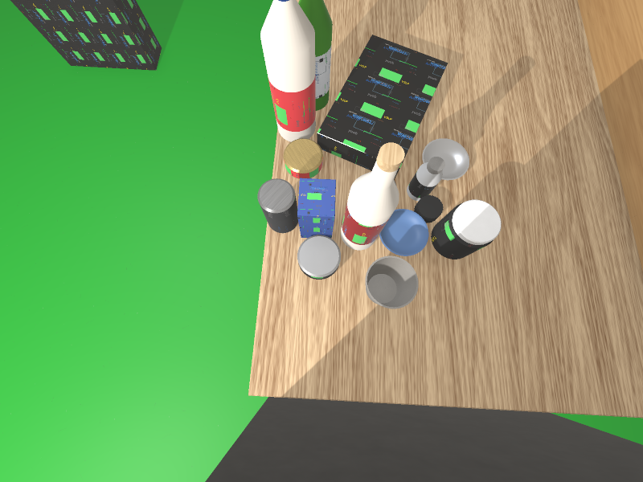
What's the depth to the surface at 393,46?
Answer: 72.2 centimeters
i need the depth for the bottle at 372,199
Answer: 43.6 centimeters
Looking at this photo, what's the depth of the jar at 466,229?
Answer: 53.5 centimeters
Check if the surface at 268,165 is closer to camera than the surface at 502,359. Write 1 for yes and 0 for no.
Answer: 0
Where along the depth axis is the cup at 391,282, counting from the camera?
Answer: 62.0 centimeters
